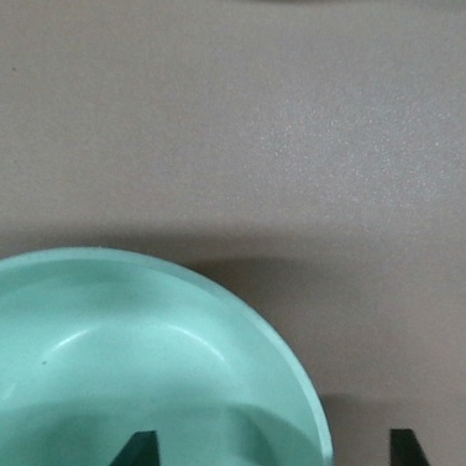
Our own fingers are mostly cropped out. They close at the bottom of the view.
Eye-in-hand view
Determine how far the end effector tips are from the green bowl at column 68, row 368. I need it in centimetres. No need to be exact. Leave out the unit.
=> 8
